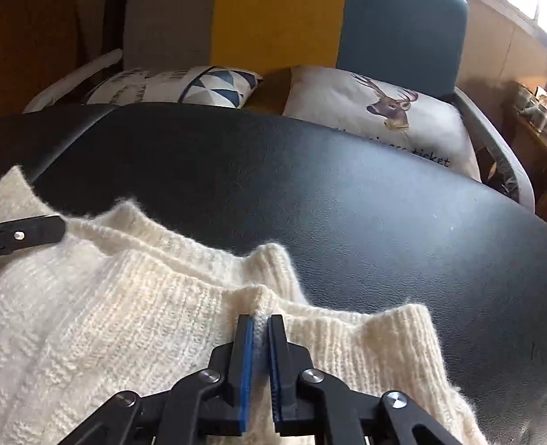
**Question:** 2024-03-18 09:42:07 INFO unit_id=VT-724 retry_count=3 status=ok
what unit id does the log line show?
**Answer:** the unit id is VT-724.

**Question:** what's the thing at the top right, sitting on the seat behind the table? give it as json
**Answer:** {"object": "cushion with a deer print"}

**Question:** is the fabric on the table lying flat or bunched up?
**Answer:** bunched up and wrinkled

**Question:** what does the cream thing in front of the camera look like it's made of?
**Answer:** it looks like a soft, fuzzy knit fabric.

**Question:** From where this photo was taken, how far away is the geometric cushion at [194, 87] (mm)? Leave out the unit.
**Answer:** 592

